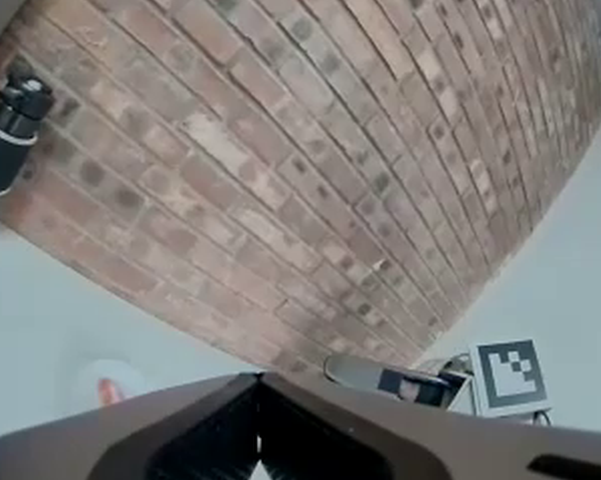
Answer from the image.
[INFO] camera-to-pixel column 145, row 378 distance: 16.4 inches
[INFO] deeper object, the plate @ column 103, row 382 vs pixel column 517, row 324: pixel column 517, row 324
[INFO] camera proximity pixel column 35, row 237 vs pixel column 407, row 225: pixel column 35, row 237
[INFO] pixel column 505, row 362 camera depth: 8.7 inches
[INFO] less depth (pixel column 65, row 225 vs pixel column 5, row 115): pixel column 5, row 115
